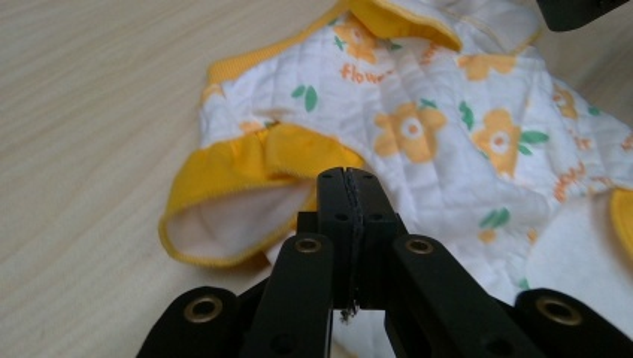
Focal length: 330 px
Find the distance between the yellow cuff at x=245, y=160 and the camera.
Roughly 14.0 cm
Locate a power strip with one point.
Not in the image
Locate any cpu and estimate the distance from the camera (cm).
No cpu in view
